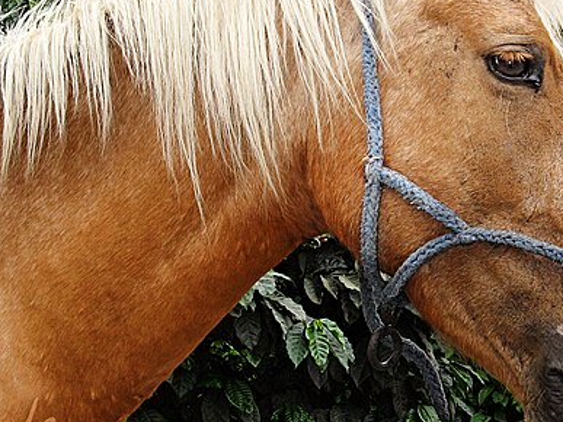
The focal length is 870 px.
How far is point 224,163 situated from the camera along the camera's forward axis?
144 centimetres

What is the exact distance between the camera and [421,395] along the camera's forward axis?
144 inches

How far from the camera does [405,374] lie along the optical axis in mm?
3547

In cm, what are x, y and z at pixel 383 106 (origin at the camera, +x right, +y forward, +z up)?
(16, 136, 16)

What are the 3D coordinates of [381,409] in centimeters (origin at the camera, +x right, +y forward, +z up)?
(43, 371, -84)

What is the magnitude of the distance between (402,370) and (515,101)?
2.32 metres

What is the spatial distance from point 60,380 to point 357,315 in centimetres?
226

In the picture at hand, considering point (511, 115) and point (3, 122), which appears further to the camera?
point (3, 122)

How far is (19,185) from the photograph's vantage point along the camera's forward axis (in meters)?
1.51

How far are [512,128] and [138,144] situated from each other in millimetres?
608

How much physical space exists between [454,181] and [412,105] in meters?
0.14

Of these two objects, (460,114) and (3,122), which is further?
(3,122)

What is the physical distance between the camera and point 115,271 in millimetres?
1438

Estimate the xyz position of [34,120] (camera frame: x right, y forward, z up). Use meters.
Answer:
(-0.41, 1.51, 0.15)

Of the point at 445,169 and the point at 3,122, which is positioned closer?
the point at 445,169

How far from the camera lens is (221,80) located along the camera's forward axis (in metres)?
1.44

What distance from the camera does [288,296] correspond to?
11.9 feet

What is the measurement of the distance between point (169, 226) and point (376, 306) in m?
0.36

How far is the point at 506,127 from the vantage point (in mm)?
1303

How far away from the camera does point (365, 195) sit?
1.35 metres

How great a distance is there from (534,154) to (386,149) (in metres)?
0.23
